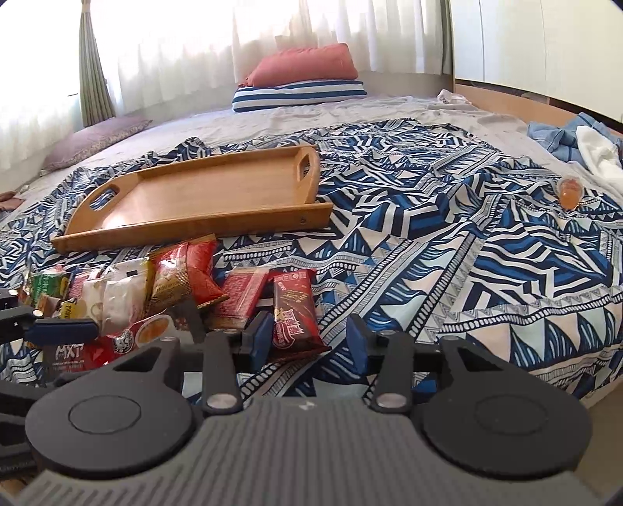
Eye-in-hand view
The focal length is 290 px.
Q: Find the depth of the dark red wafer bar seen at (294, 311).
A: about 5.9 in
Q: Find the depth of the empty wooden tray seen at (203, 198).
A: about 14.6 in
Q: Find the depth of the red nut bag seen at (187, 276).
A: about 7.4 in
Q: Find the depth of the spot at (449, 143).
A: about 21.2 in
